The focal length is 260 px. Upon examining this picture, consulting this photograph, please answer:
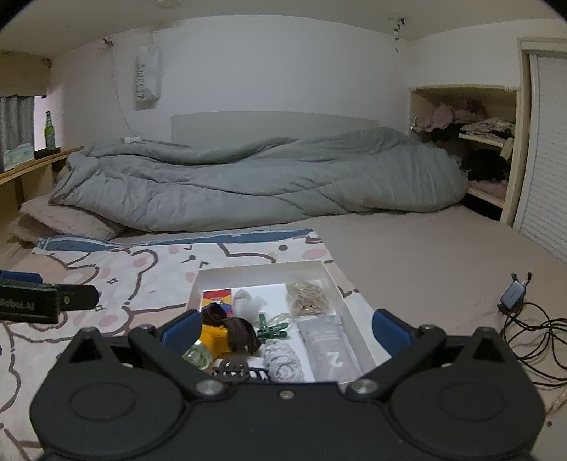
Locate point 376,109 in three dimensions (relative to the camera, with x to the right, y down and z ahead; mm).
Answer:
(517, -810, 1352)

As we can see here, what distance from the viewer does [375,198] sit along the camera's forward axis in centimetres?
97.0

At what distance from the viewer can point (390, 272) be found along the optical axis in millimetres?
622

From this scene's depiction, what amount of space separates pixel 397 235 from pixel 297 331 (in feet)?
1.784

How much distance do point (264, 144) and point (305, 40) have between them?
0.664 meters

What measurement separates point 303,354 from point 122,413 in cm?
37.0

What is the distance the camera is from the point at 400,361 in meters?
0.065

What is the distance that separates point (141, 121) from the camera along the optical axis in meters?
1.128

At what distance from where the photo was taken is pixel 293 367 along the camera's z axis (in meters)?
0.319

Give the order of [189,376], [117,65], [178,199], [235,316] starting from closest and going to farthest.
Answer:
[189,376]
[235,316]
[178,199]
[117,65]

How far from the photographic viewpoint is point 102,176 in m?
0.767

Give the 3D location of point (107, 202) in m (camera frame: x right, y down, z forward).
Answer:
(-0.620, -0.148, 0.734)

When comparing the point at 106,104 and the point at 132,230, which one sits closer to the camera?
the point at 132,230

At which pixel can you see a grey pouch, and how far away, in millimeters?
(330, 348), 370 millimeters

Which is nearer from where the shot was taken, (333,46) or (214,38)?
(214,38)

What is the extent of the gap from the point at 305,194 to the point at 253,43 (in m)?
0.912

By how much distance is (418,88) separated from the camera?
4.049 feet

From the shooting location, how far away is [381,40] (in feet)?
3.741
